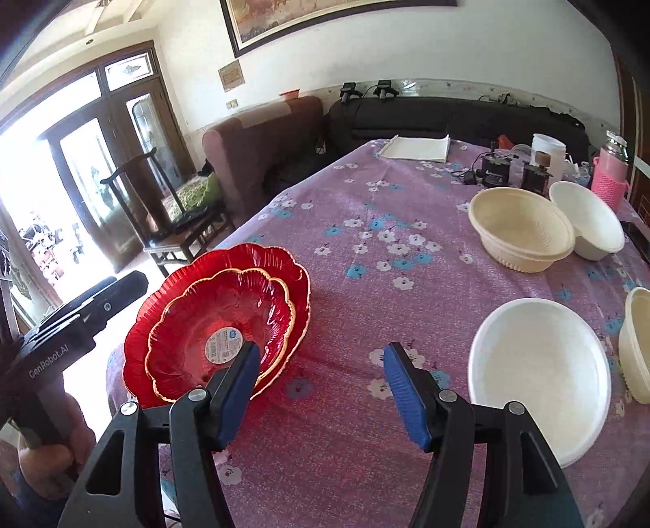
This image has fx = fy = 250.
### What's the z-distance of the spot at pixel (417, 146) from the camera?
Roughly 56.6 cm

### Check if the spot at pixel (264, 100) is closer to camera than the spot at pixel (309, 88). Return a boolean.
False

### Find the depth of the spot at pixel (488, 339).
Roughly 13.9 cm

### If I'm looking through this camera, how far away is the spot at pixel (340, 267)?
Roughly 28.6 cm

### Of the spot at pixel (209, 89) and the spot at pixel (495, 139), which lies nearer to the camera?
The spot at pixel (495, 139)

